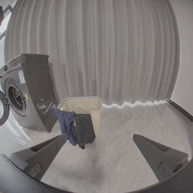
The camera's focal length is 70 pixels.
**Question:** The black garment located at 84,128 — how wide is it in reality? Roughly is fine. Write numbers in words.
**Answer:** Fourteen centimetres.

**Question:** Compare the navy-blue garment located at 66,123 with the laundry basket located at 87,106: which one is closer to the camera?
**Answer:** The navy-blue garment.

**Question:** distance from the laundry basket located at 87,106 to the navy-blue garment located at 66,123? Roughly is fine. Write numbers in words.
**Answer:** Thirty-two centimetres.

